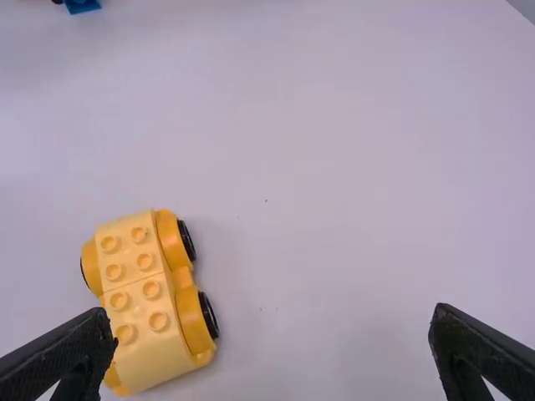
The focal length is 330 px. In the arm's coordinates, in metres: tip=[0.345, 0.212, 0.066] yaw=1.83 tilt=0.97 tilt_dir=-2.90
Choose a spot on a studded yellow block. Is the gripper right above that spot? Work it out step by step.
Studded yellow block: at (136, 259)
Going straight down, the gripper lands at: (268, 357)
Gap right in the picture ≈ -0.068 m
Gap up in the picture ≈ 0.043 m
Picture right, in the arm's axes = (cos(yaw), sin(yaw)) = (cos(1.83), sin(1.83)) = (-0.256, 0.967)
Picture up, in the arm's axes = (-sin(yaw), cos(yaw)) = (-0.967, -0.256)
Move = gap right × picture right + gap up × picture up = -0.068 × (-0.256, 0.967) + 0.043 × (-0.967, -0.256) = (-0.024, -0.077) m
New position = tip + move = (0.345, 0.212) + (-0.024, -0.077) = (0.321, 0.135) m
Distance to move = √((-0.024)² + (-0.077)²) = 0.081 m
Lined up (within 0.02 m)? 0.081 ≥ 0.02, so no
